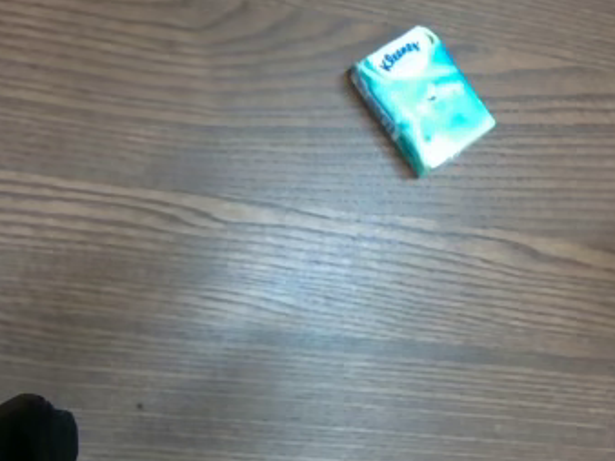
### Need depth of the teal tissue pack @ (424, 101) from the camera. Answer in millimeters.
337 mm.

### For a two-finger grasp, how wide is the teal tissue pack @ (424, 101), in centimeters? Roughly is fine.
6 cm.

